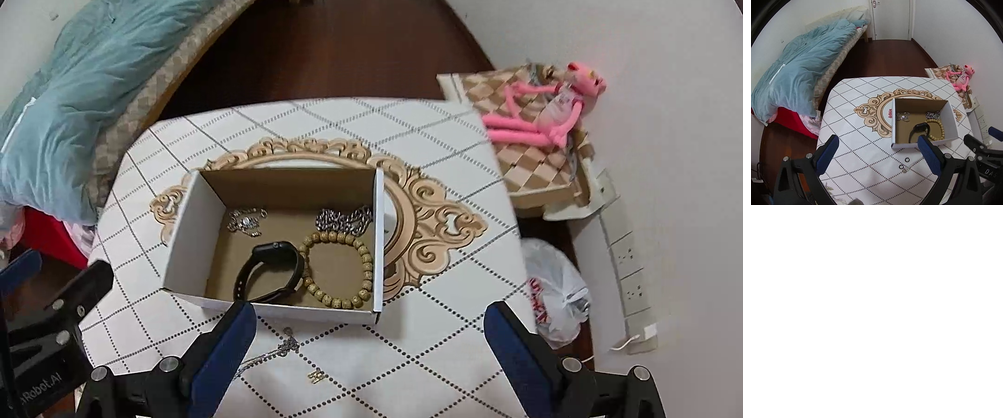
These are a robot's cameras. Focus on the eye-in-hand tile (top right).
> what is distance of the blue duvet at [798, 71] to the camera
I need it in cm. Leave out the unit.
28.0
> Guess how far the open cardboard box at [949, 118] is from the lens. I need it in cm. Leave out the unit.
22.4
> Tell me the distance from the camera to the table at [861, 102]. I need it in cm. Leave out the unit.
33.6
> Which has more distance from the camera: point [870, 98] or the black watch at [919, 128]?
point [870, 98]
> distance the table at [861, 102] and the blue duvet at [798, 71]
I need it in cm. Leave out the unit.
30.8
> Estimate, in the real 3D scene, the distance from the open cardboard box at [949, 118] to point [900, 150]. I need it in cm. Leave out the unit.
17.1
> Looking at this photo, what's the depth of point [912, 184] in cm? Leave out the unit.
18.2
